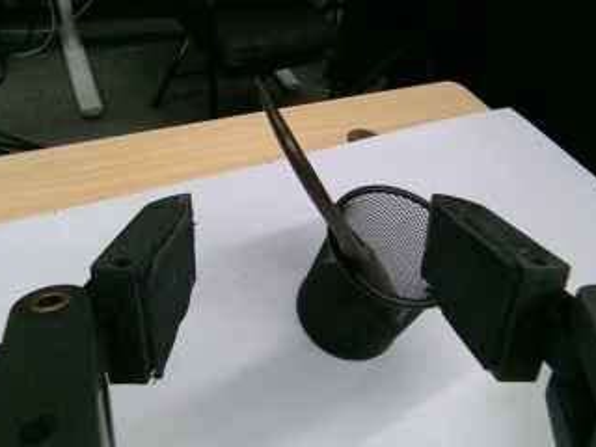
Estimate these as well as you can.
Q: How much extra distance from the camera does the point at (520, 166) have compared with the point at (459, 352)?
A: Around 6.9 inches
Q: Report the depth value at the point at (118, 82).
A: Around 56.2 inches
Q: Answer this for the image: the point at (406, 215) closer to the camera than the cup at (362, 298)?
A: No
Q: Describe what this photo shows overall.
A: A round mesh holder stands on a white surface laid over a wooden tabletop, with a long, thin brown item leaning in it. Two gripper jaws reach in from the left and right sides. Behind the table is a dim floor with some furniture.
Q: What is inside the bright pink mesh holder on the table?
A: The holder is black, not pink; it has a long brown item in it.
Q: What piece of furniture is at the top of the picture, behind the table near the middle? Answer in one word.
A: Chair
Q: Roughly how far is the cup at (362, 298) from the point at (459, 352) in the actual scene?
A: Around 5.5 inches
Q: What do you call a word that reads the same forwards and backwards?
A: A palindrome
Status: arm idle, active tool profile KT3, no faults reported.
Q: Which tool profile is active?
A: KT3
